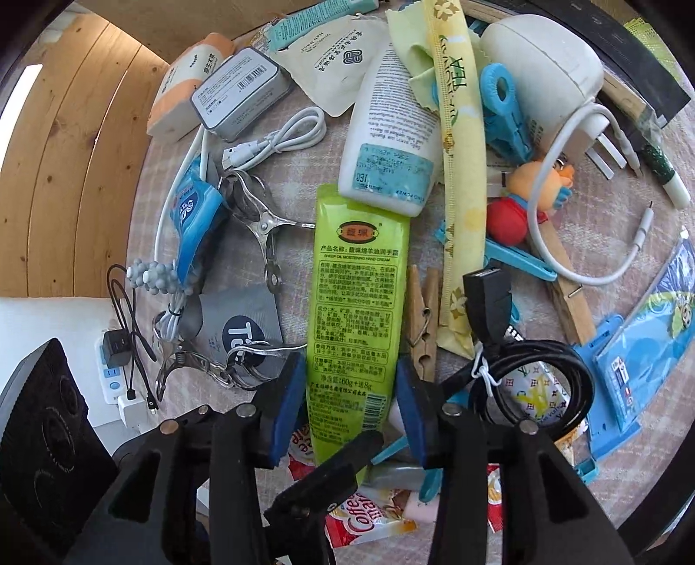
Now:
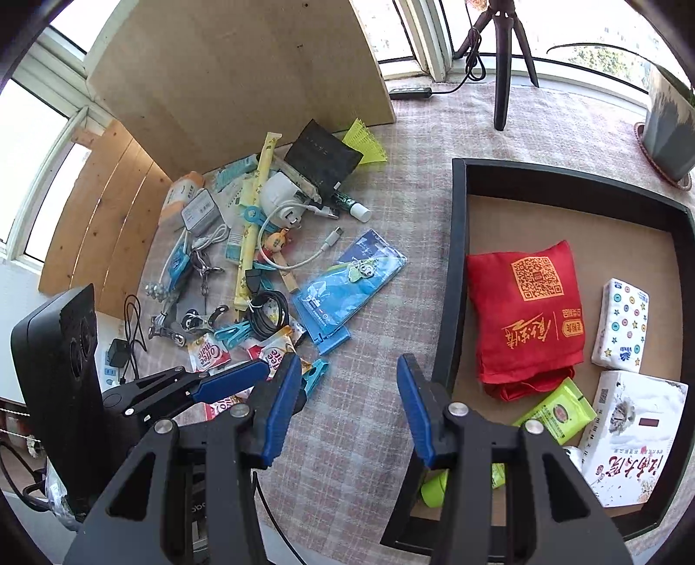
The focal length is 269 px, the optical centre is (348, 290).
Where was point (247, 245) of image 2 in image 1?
[468, 185]
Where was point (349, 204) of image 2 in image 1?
[667, 168]
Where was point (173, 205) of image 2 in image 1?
[174, 91]
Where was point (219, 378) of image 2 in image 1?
moved
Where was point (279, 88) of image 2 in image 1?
out of view
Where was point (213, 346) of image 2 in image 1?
hidden
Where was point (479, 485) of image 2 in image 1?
on the gripper
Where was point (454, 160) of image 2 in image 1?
out of view
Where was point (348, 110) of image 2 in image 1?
out of view
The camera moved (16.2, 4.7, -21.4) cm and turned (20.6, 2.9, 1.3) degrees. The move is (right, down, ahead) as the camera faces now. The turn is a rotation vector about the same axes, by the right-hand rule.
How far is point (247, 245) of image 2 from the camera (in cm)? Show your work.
In image 1: (468, 185)
Lens distortion: too large to triangulate
Estimated depth ≈ 30.8 cm
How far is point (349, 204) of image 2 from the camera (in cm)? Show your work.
In image 1: (667, 168)
Lens distortion: too large to triangulate
Estimated depth ≈ 28.6 cm
